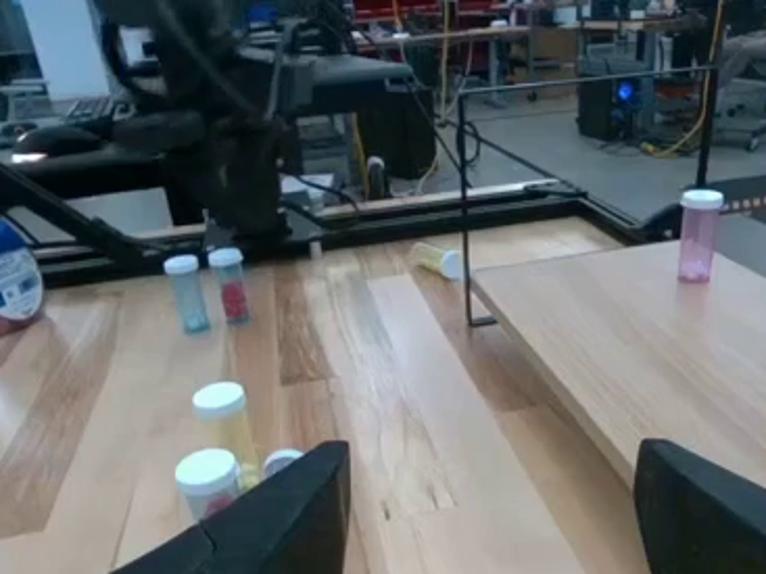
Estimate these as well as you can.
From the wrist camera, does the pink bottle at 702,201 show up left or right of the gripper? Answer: Should be right.
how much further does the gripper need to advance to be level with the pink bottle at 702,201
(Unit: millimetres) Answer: Close to 371 millimetres.
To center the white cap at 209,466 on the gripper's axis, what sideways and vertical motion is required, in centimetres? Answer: You'd move 11.0 centimetres to the left and 9.5 centimetres down.
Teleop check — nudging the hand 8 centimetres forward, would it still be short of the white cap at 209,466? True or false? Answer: true
